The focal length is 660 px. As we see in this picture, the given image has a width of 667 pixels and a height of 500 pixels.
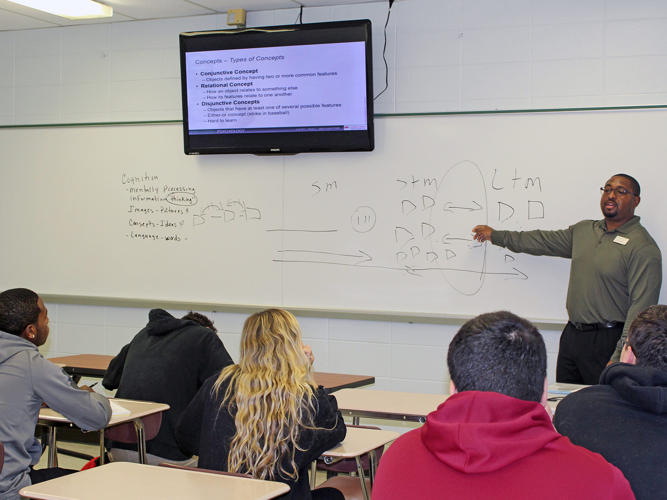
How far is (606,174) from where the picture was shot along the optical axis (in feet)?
12.4

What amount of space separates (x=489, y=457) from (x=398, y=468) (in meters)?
0.19

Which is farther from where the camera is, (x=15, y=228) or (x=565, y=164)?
(x=15, y=228)

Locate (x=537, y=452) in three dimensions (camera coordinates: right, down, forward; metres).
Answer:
(0.35, 0.34, 1.13)

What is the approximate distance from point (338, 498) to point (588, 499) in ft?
4.25

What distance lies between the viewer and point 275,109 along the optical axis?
425 cm

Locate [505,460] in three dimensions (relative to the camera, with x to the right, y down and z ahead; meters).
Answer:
(0.28, 0.35, 1.10)

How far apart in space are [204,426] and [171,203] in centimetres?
283

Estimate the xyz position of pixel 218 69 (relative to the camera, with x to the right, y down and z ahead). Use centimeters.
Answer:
(-75, -118, 430)

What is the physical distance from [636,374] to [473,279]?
2442 mm

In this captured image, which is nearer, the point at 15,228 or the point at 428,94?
the point at 428,94

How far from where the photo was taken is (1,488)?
2.22 meters

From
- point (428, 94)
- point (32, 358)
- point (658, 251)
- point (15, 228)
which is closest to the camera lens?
point (32, 358)

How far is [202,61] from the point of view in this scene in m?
4.33

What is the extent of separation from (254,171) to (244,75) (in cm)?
62

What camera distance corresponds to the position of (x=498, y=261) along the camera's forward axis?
13.0ft

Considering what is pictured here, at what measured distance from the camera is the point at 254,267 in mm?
4436

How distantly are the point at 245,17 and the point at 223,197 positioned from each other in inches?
47.0

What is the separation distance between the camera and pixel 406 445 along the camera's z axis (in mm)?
1254

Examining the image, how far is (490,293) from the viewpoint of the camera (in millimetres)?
3985

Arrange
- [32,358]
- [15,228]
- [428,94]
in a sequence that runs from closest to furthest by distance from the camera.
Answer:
[32,358]
[428,94]
[15,228]

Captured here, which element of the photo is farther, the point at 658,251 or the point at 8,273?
the point at 8,273

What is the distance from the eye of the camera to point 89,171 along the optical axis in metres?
4.79
